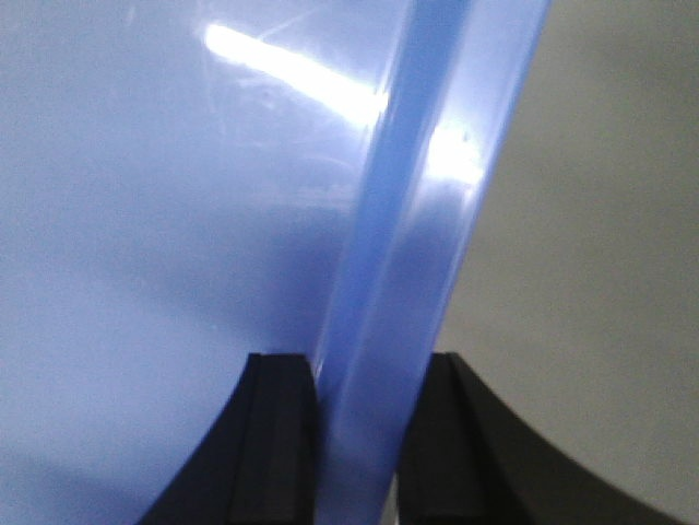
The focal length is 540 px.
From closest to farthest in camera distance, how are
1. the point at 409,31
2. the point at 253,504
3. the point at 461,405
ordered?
the point at 253,504 → the point at 461,405 → the point at 409,31

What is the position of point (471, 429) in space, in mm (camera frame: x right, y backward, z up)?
(19, -86, -29)

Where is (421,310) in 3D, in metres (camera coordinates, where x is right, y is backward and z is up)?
(0.013, -0.099, -0.012)

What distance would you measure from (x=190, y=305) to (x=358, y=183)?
0.052 metres

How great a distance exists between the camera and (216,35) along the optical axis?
0.127 metres

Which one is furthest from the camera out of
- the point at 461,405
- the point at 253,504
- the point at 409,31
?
the point at 409,31

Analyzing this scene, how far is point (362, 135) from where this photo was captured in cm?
12.9

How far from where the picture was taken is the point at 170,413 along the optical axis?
5.63 inches

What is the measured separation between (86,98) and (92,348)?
62 millimetres

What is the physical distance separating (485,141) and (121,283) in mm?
94

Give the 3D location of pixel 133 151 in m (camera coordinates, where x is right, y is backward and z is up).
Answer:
(-0.051, -0.128, 0.022)

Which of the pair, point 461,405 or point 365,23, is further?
point 365,23

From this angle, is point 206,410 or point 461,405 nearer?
point 461,405

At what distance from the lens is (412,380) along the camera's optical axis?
0.312 feet

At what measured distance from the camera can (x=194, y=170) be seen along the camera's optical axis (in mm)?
129

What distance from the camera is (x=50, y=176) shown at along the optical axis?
0.432 ft

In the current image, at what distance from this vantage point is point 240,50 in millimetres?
127

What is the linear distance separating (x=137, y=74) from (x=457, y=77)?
7.6 cm

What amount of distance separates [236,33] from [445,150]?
6.2cm

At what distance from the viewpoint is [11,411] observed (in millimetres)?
144

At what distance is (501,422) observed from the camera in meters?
0.084

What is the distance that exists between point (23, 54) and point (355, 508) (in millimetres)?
125
